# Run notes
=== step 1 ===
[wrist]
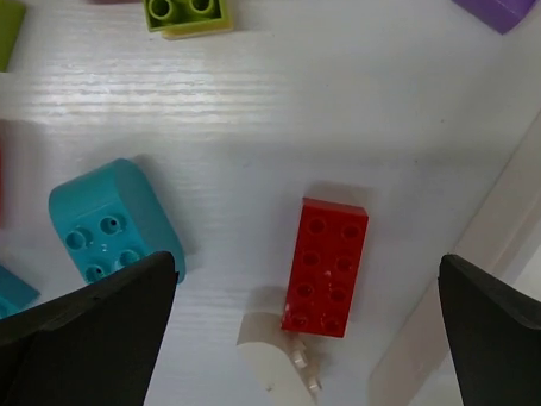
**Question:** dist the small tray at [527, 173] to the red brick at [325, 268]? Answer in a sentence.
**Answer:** It's about 10.2 cm.

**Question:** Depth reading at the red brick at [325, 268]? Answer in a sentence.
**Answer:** I'd estimate 22.0 cm.

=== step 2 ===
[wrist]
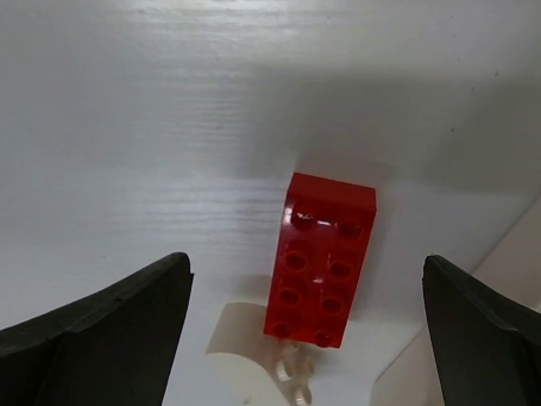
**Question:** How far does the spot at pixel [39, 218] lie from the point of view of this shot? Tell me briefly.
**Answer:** Looks like 20.4 cm.

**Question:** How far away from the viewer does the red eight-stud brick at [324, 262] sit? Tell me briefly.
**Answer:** Estimated at 16.7 cm.

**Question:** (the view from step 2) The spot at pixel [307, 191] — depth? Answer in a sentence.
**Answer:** The spot at pixel [307, 191] sits about 16.2 cm away.

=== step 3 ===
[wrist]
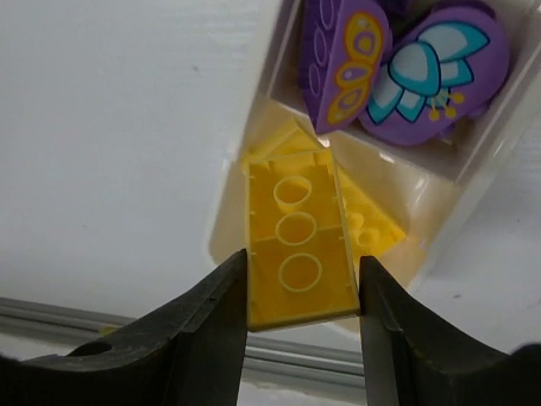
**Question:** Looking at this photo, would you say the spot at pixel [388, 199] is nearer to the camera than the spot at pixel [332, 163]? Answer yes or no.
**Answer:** No

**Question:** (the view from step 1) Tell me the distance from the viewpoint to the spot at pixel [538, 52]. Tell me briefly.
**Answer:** Close to 21.0 cm.

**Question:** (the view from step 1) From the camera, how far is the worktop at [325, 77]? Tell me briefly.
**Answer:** Maybe 21.9 cm.

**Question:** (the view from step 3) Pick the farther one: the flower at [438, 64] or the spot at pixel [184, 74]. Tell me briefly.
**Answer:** Looks like the spot at pixel [184, 74].

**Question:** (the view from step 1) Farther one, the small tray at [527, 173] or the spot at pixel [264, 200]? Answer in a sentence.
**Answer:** The more distant is the spot at pixel [264, 200].

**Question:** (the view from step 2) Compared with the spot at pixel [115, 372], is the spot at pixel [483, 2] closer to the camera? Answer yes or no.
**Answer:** No

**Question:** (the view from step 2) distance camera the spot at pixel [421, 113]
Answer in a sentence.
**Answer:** I'd say 15.6 cm.

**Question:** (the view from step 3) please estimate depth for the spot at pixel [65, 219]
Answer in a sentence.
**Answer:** It's 35.3 cm away.

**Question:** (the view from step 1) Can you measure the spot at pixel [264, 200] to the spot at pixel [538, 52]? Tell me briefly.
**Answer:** About 15.0 cm.

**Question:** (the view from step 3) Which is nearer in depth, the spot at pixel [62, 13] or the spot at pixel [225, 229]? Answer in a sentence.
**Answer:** That's the spot at pixel [225, 229].

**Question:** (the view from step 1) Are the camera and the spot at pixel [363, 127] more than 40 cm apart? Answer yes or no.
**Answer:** No

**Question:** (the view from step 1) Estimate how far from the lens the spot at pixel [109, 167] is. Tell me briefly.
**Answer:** 20.9 cm, roughly.

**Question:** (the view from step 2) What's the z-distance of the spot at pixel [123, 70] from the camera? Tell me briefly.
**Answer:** 17.0 cm, roughly.

